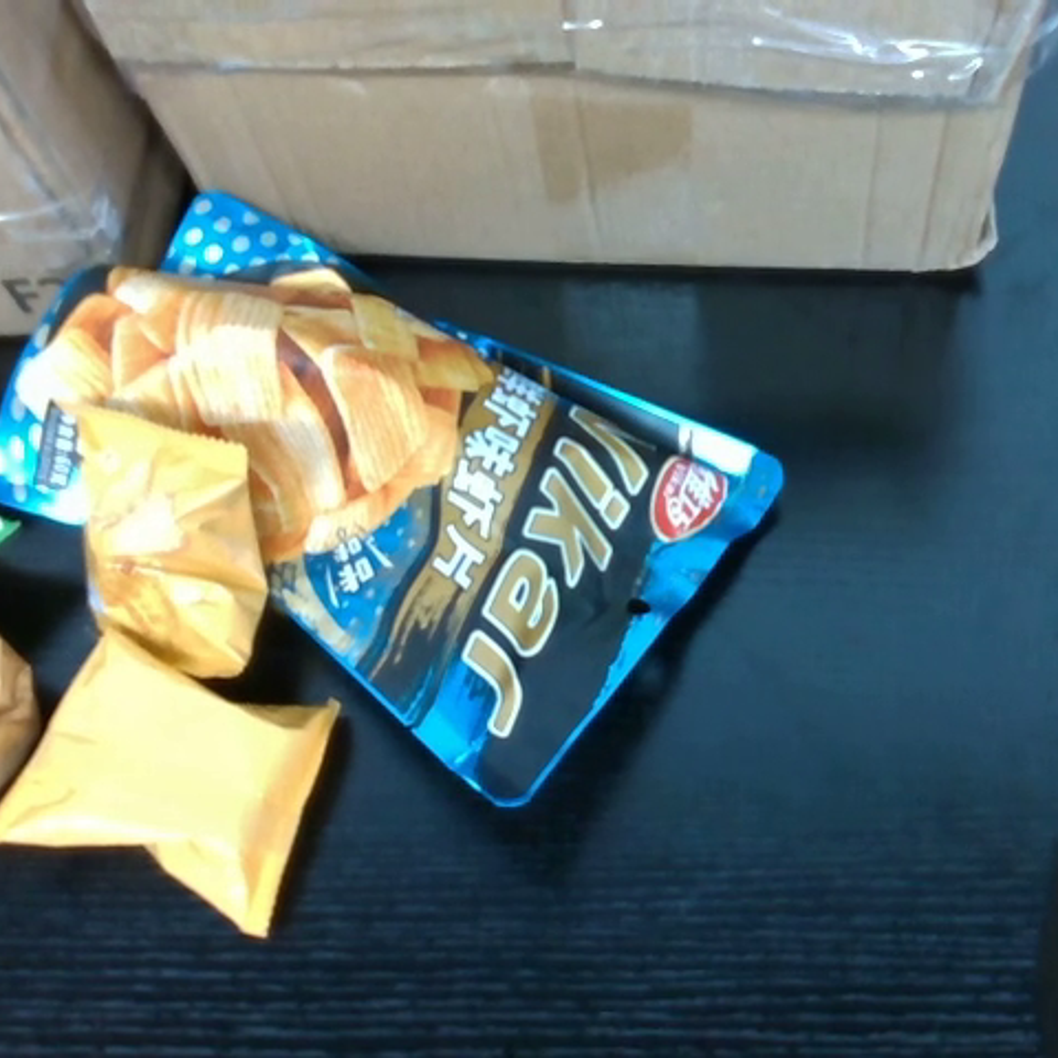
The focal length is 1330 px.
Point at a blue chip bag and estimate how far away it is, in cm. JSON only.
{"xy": [490, 527], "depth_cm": 40.0}
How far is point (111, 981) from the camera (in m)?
0.392
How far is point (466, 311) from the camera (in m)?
0.494
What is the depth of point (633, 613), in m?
0.408
